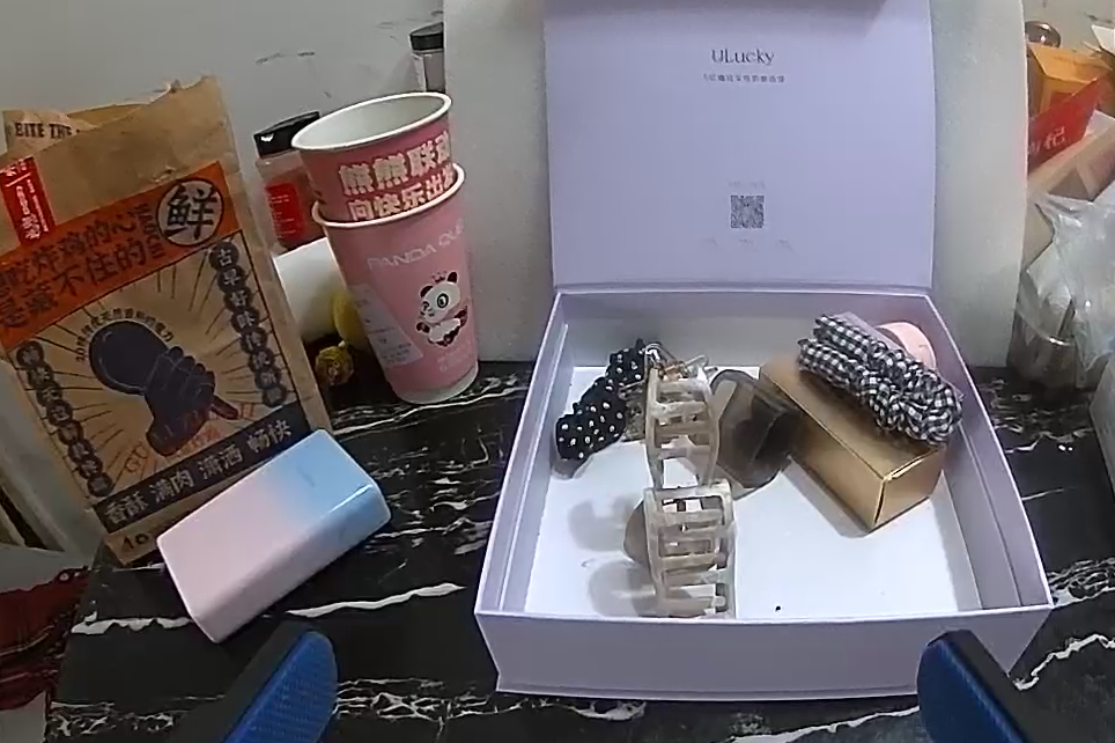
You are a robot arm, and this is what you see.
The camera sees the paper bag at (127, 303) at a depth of 283 mm.
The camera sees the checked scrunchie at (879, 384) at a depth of 325 mm.
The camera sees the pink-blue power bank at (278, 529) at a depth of 324 mm.
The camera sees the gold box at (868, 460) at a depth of 322 mm.
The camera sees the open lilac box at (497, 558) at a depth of 282 mm.
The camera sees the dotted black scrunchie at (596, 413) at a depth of 379 mm.
